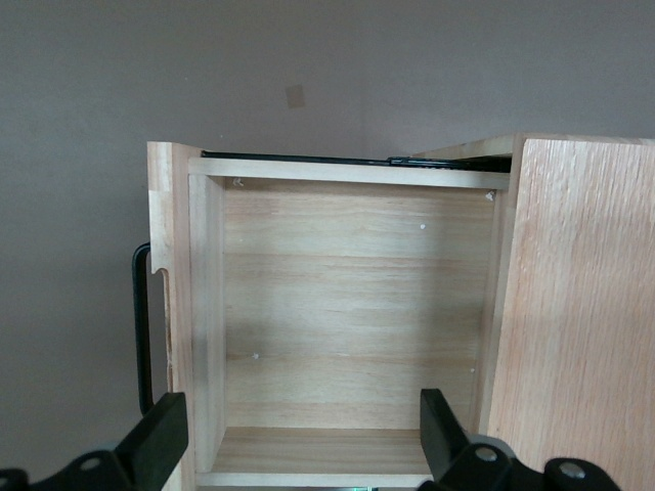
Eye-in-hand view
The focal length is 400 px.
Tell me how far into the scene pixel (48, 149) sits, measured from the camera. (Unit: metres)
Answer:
0.559
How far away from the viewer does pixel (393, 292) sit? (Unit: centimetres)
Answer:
39.7
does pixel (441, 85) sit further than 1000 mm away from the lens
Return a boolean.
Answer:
False
